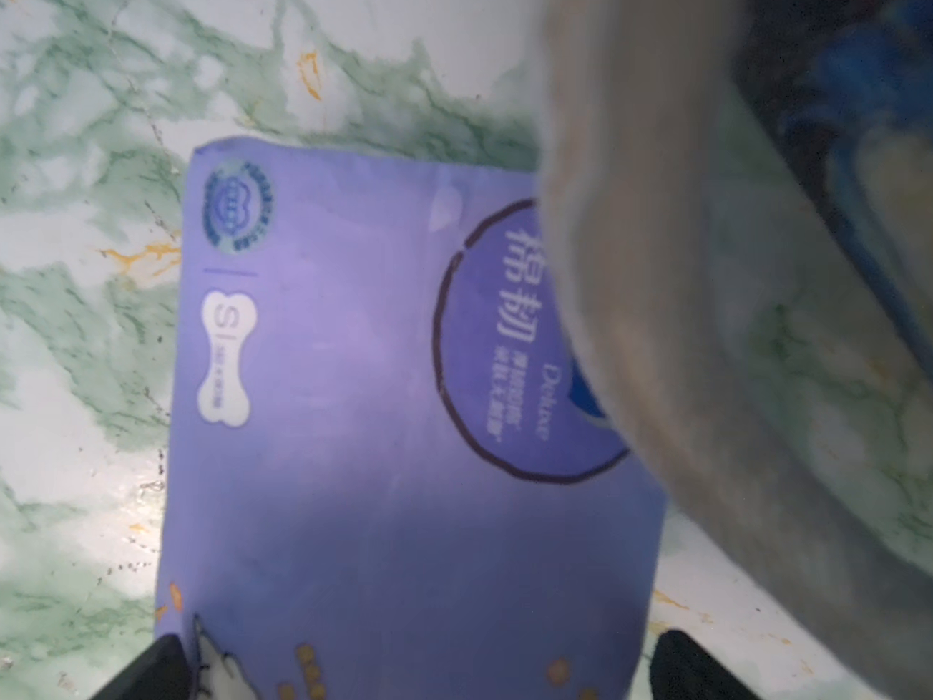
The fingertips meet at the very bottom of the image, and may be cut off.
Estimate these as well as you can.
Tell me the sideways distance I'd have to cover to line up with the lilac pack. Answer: 0.1cm to the right.
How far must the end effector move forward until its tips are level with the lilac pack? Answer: 0.5cm or so.
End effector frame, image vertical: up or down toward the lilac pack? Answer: Up from the camera's view.
